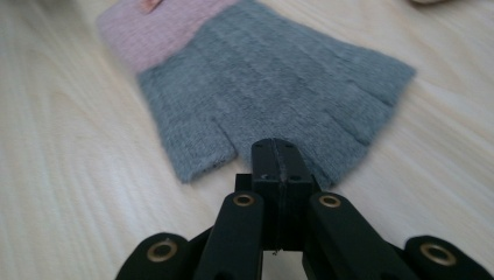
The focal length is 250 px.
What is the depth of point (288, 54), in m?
0.132
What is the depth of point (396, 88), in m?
0.126
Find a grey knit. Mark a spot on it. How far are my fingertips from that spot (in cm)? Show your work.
Where the fingertips would meet: pixel (266, 159), depth ≈ 11.2 cm
Grey knit: pixel (273, 88), depth ≈ 12.1 cm
Forward = object depth - fingertip depth = 12.1 - 11.2 = 0.9 cm
Right of the fingertips ≈ 0.4 cm
Down from the fingertips ≈ -3.3 cm
Distance = sqrt(forward^2 + right^2 + down^2) = sqrt(0.9^2 + 0.4^2 + (-3.3)^2) = 3.4 cm
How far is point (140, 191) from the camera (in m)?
0.123
